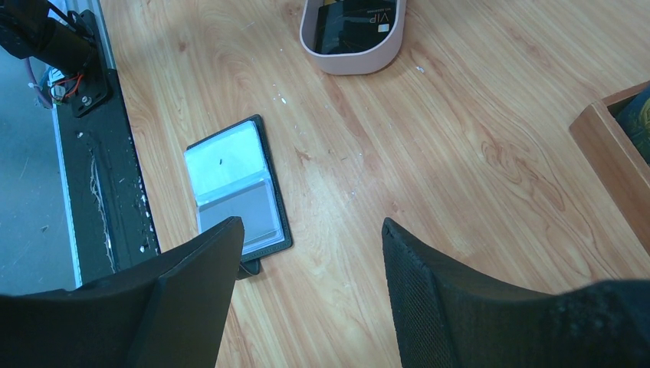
**Question:** fingertips to the wooden box at pixel (606, 138) under 110 mm? Return a boolean.
**Answer:** False

**Question:** fingertips to the card holder at pixel (233, 188) under 530 mm? Return a boolean.
**Answer:** True

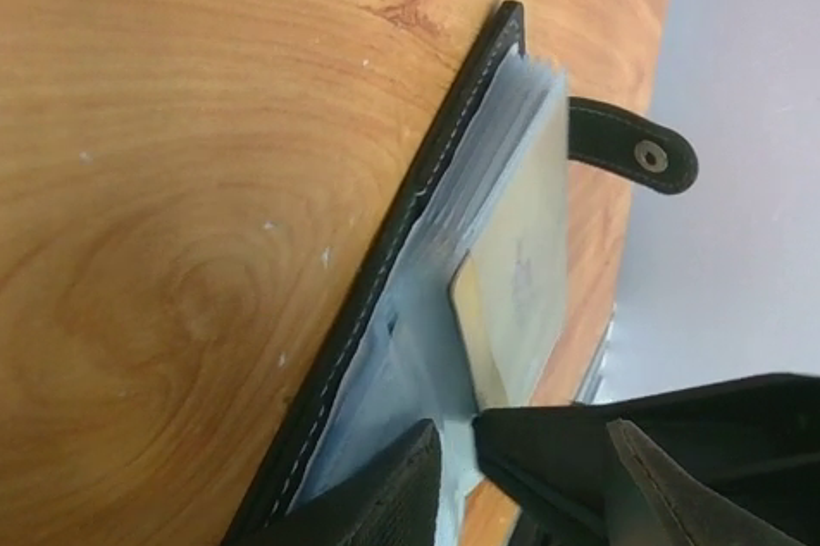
**Question:** fingertips to the gold-yellow plastic card at pixel (517, 288) under 20 mm? Return a boolean.
**Answer:** False

